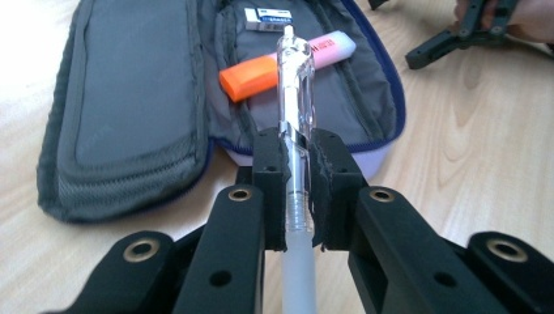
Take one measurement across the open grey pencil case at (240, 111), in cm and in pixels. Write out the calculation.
Actual span ~ 23.5 cm
Endpoints: (50, 111), (405, 111)
Span in the image = 405 - 50 = 355 px
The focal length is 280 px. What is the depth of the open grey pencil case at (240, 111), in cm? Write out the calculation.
Distance from the camera = focal length * actual span / span in the image = 280 * 23.5 / 355 = 18.5 cm
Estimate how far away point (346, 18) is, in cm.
25.9
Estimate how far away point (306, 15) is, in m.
0.27
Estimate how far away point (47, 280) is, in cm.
14.6
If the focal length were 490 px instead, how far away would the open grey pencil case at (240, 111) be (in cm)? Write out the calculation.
Distance from the camera = focal length * actual span / span in the image = 490 * 23.5 / 355 = 32.4 cm
